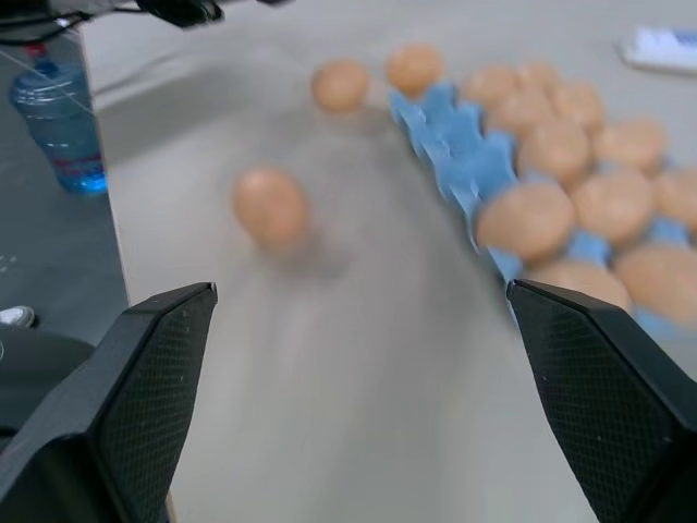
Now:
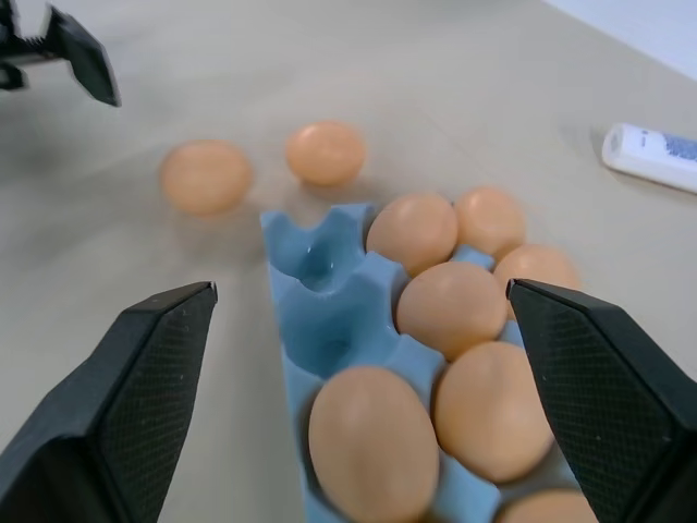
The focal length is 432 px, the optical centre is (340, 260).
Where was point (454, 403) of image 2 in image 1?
[529, 152]
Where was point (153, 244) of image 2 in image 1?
[311, 129]
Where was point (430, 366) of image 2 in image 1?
[511, 141]
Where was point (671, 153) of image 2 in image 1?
[680, 44]
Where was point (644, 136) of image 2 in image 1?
[656, 36]
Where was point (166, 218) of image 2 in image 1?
[313, 117]
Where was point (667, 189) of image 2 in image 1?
[679, 73]
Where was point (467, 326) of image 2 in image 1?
[531, 119]
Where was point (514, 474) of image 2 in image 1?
[569, 180]
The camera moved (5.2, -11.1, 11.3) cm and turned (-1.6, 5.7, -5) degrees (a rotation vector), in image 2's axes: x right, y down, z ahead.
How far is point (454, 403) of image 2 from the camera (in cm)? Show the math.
Same point in image 1: (529, 152)
Lens distortion: small
With the camera's turn undone = (529, 152) rotated by (1.6, -5.7, 5) degrees = (490, 158)
Parallax in y = 158 - 403 = -245 px
Pixels from centre = 158 - 260 = -102 px
Depth = (focal length * move down - pixels from centre * move ahead) / parallax = (432 * (-11.1) - (-102) * 11.3) / (-245) = (-4795.2 - (-1152.6)) / (-245) = -3642.6 / (-245) = 14.9 cm
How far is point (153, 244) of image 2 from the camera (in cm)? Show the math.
Same point in image 1: (311, 129)
Lens distortion: small
With the camera's turn undone = (311, 129) rotated by (1.6, -5.7, 5) degrees = (279, 110)
Parallax in y = 110 - 244 = -134 px
Pixels from centre = 110 - 260 = -150 px
Depth = (focal length * move down - pixels from centre * move ahead) / parallax = (432 * (-11.1) - (-150) * 11.3) / (-134) = (-4795.2 - (-1695)) / (-134) = -3100.2 / (-134) = 23.1 cm
